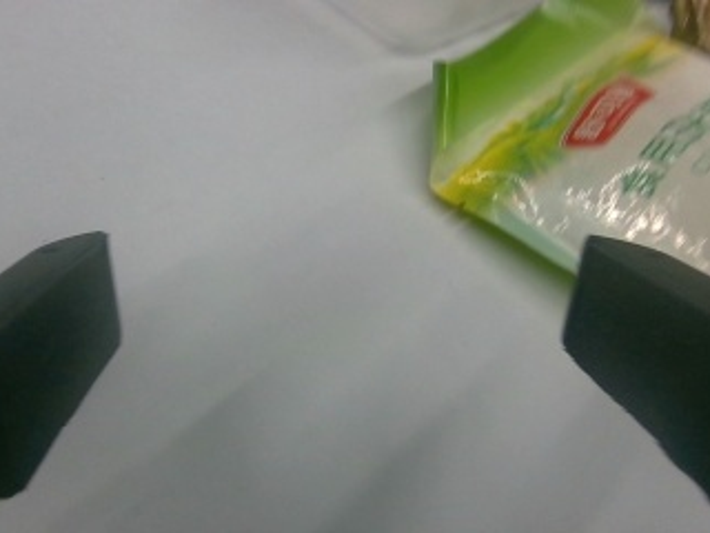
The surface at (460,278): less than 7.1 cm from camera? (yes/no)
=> No.
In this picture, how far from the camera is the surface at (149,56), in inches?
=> 8.4 in.
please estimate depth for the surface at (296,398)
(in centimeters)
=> 12.9 cm.
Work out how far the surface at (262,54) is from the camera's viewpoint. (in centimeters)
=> 23.0 cm.
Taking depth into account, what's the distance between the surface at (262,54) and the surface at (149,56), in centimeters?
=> 5.3 cm.
